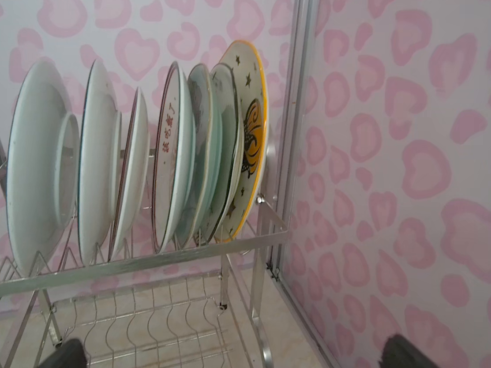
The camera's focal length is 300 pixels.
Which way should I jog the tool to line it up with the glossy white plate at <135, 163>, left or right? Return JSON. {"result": "left"}
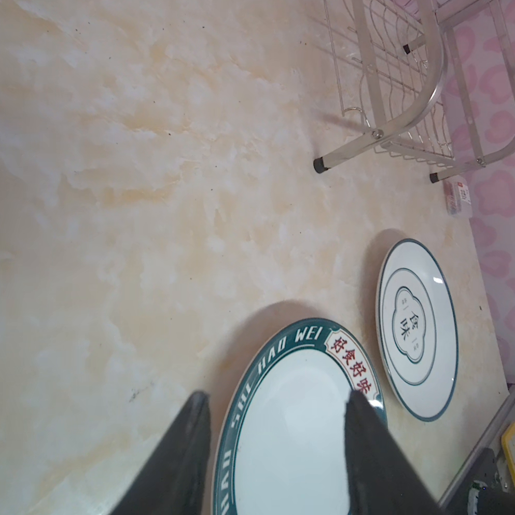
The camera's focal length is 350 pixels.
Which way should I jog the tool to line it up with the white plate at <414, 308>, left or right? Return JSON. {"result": "right"}
